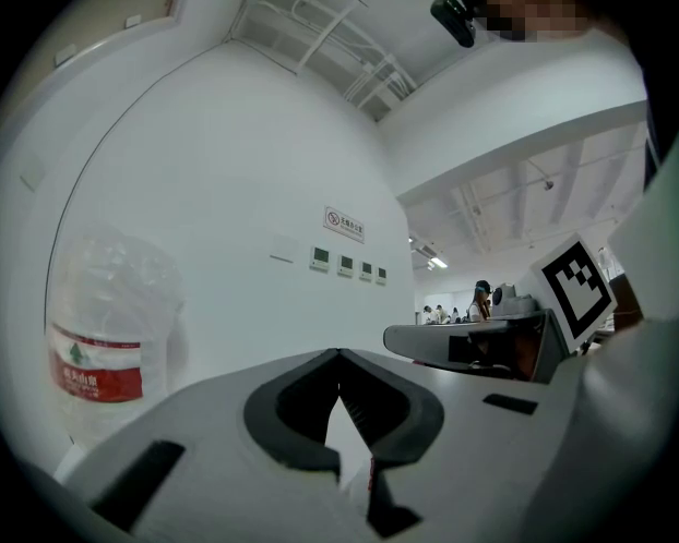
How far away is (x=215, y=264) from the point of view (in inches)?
16.37

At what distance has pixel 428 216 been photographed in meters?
3.480

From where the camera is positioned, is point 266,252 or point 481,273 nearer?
point 266,252

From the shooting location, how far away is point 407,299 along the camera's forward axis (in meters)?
1.057

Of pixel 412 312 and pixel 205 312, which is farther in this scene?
pixel 412 312

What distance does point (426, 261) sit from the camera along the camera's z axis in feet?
15.264

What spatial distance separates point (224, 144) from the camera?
1.508ft

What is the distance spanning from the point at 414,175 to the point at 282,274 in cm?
126.1

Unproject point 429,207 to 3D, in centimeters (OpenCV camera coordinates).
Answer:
(195.7, -138.2, 319.6)

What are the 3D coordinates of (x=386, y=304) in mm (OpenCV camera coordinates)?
(265, 186, 894)

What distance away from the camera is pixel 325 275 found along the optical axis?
2.180 ft

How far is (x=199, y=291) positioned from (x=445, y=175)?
4.899ft

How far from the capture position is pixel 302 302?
580 mm

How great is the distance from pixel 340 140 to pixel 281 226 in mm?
836

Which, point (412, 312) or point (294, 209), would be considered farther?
point (412, 312)

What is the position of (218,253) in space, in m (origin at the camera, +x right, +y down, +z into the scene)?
(-0.360, -0.053, 0.425)

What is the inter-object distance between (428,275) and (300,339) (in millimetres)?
5429

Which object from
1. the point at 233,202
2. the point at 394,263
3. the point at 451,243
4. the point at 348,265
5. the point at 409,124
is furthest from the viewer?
the point at 451,243

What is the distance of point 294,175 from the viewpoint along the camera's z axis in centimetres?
64.9

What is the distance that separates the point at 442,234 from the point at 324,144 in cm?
446.3

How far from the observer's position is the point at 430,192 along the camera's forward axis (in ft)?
3.777

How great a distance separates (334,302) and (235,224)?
46.9 centimetres

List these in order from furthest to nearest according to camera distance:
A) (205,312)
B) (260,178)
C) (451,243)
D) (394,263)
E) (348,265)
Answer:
(451,243) → (394,263) → (348,265) → (260,178) → (205,312)
